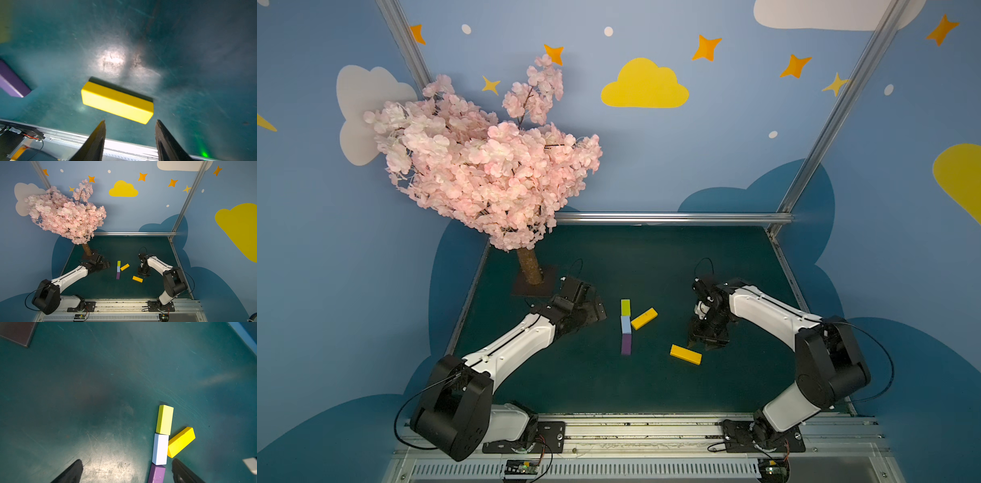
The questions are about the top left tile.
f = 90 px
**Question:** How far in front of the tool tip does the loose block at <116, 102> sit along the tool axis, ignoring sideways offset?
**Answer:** About 0.02 meters, forward only.

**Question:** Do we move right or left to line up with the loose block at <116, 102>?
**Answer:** For the loose block at <116, 102>, it's left.

